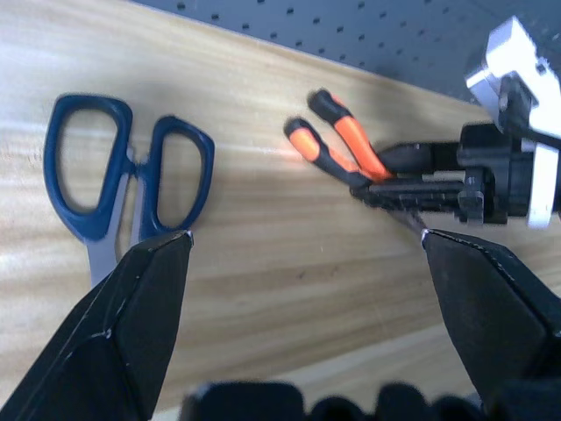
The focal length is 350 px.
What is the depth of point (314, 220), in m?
0.24
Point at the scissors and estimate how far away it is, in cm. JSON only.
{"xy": [96, 227], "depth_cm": 15.9}
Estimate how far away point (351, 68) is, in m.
0.31
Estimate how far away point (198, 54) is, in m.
0.23
